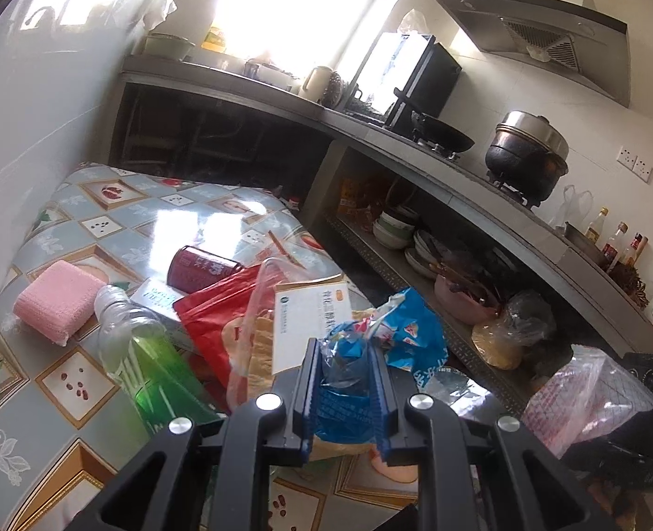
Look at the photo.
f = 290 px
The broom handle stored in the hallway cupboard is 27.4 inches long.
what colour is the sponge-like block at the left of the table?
The block is pink.
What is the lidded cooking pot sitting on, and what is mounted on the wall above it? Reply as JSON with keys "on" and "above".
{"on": "gas stove", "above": "range hood"}
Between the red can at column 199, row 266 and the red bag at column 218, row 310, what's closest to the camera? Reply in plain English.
Of the red can at column 199, row 266 and the red bag at column 218, row 310, the lower depth value goes to the red bag.
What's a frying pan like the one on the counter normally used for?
It is used for frying or sautéing food on a stove.
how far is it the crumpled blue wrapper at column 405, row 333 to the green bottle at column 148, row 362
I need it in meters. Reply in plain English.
The crumpled blue wrapper at column 405, row 333 and the green bottle at column 148, row 362 sit about 0.173m from each other.
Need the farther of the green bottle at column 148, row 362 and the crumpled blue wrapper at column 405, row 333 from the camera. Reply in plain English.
Comparing the green bottle at column 148, row 362 with the crumpled blue wrapper at column 405, row 333, the object at greater depth is the green bottle.
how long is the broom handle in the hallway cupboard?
27.4 inches
